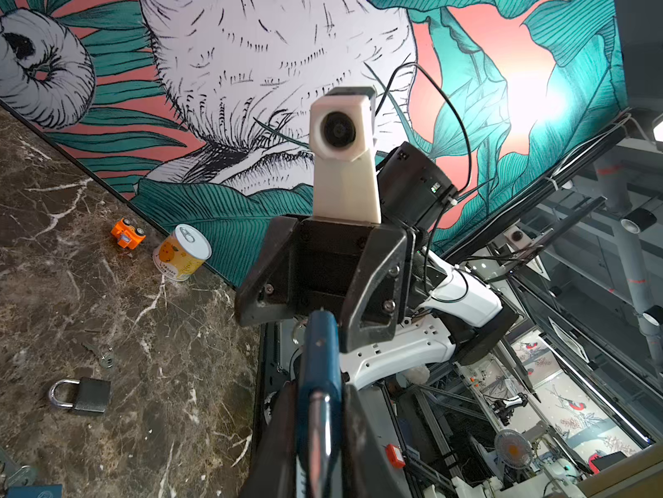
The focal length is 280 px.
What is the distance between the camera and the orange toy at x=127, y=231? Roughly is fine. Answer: ~429 mm.
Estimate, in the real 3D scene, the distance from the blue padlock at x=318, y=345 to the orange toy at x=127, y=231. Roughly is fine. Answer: ~471 mm.
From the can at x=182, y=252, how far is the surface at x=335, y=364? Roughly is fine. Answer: ~454 mm.
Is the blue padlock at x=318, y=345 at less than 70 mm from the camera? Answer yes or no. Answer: No.
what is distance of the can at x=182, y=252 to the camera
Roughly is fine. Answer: ~460 mm.
